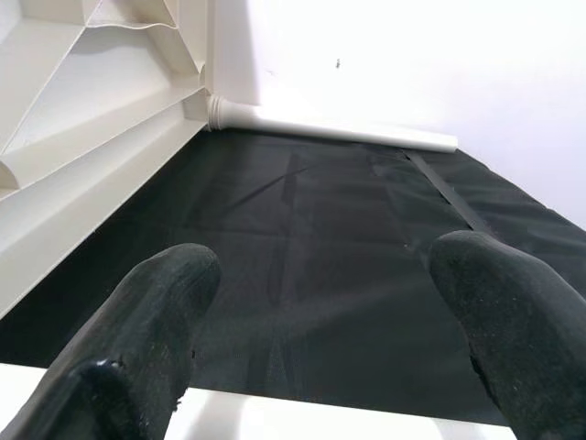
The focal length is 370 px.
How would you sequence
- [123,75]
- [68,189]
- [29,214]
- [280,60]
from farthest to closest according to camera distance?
[280,60] > [123,75] > [68,189] > [29,214]

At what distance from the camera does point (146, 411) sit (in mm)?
62

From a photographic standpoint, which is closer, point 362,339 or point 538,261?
point 538,261

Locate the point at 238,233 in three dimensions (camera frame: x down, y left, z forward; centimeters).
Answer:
(1.6, 4.1, 28.9)

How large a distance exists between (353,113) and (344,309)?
0.414 m

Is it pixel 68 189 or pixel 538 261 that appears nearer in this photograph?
pixel 538 261

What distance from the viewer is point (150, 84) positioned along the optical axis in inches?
15.32

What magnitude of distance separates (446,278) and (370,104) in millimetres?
509

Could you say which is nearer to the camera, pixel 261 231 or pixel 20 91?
pixel 20 91

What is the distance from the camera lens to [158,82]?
0.407 meters

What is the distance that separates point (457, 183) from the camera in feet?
1.449

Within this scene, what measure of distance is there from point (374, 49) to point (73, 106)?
1.369ft

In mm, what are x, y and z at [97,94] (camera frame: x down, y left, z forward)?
(-93, 153, 294)

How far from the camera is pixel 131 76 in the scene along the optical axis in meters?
0.346

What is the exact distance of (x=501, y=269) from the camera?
74 mm

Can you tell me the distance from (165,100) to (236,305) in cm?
26.0

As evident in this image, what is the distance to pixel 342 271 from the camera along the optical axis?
0.255 m

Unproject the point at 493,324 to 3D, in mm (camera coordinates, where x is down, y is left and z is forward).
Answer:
(23, -41, 75)

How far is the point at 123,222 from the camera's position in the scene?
10.99 inches

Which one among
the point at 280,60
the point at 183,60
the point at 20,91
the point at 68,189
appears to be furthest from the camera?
the point at 280,60

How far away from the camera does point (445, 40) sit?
20.92 inches

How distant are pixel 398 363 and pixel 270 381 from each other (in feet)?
0.215

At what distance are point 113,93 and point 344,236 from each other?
9.05 inches
